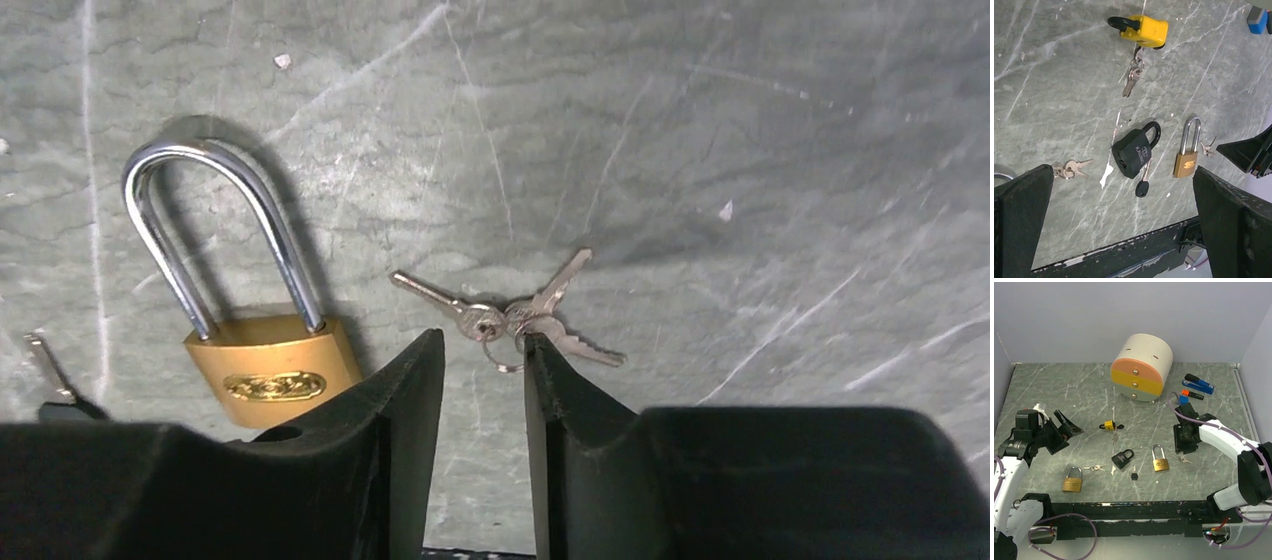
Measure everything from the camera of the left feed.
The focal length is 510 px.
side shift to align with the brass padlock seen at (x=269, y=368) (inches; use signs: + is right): -3.1
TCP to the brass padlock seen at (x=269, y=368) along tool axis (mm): 10
